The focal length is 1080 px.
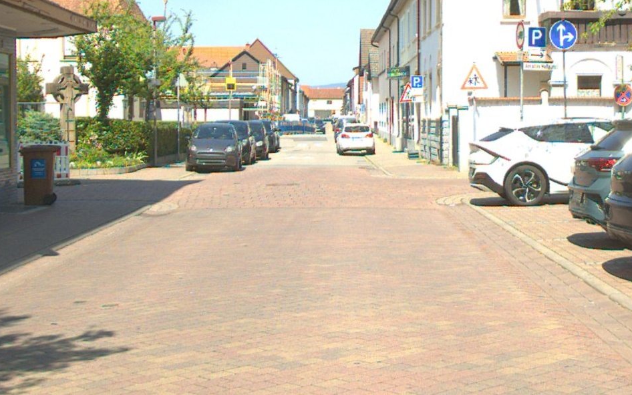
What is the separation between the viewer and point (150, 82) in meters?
35.6

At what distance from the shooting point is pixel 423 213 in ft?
60.2

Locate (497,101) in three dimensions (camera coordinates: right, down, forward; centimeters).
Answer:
(527, -263, 3104)

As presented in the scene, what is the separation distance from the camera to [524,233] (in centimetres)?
1486

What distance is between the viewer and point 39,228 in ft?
52.4

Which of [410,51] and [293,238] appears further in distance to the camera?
[410,51]

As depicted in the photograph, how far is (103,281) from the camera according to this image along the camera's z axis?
10.9 metres

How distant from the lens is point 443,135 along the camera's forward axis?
3543 cm

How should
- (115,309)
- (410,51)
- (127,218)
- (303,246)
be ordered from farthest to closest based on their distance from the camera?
(410,51), (127,218), (303,246), (115,309)

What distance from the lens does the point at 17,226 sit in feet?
53.9

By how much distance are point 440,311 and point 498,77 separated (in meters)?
27.4

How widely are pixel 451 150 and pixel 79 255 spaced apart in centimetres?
2174

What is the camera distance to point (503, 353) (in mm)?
7044

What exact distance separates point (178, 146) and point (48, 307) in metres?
33.0

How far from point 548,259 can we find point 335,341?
17.6 ft

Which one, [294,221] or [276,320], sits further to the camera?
[294,221]

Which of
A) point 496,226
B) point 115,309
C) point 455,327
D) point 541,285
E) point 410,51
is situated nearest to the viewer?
point 455,327

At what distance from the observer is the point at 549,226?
15620mm

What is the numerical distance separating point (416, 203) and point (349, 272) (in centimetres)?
1005

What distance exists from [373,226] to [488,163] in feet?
15.0

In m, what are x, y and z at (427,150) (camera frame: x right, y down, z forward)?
(3.99, -1.59, 38.18)

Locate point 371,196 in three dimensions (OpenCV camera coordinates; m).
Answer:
(1.14, -0.02, 22.29)

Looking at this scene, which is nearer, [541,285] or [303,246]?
[541,285]
